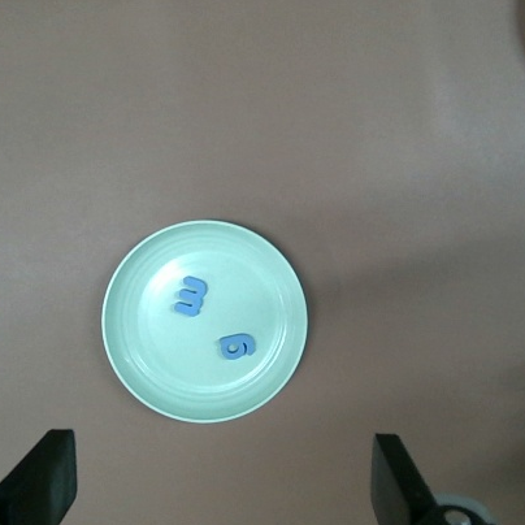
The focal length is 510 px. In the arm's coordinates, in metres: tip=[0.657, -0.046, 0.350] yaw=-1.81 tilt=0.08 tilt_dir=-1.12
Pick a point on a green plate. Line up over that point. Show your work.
Green plate: pixel (205, 313)
Where the gripper would land: (225, 318)
Offset right in the picture: about -0.020 m
Offset up in the picture: about 0.005 m
Picture right, in the arm's axes = (cos(yaw), sin(yaw)) = (cos(-1.81), sin(-1.81)) = (-0.237, -0.972)
Picture up, in the arm's axes = (-sin(yaw), cos(yaw)) = (0.972, -0.237)
Move = offset right * picture right + offset up * picture up = -0.020 * (-0.237, -0.972) + 0.005 * (0.972, -0.237) = (0.010, 0.018) m
New position = tip + move = (0.657, -0.046) + (0.010, 0.018) = (0.667, -0.028) m
Distance to move = sqrt(0.010^2 + 0.018^2) = 0.021 m
Lined up to begin with (within 0.02 m)? 0.021 >= 0.02, so no
